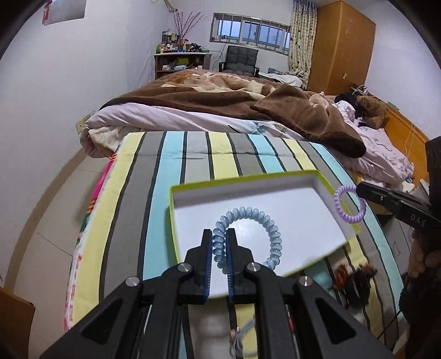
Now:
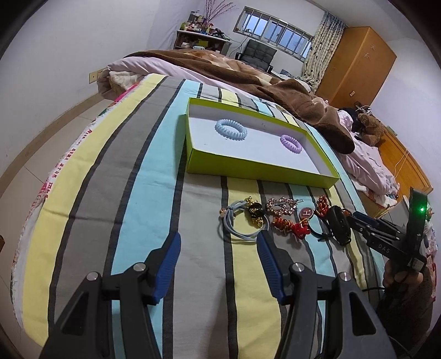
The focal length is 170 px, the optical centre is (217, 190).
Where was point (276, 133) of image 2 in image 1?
[283, 186]
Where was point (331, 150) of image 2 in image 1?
[345, 173]
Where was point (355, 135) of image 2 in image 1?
[359, 121]
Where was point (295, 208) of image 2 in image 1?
hidden
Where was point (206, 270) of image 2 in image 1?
out of view
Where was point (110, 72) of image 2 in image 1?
[89, 131]
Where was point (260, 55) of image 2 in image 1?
[243, 59]
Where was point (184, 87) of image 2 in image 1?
[165, 150]
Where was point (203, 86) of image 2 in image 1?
[188, 137]
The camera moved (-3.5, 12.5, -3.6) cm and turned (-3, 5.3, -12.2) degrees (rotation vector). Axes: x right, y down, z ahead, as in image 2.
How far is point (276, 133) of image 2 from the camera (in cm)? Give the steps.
Same point in image 1: (283, 186)
Lens distortion: too large to triangulate
Depth ≈ 34.2 cm
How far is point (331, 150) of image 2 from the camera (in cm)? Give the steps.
Same point in image 1: (345, 173)
Lens distortion: too large to triangulate
Depth ≈ 42.1 cm
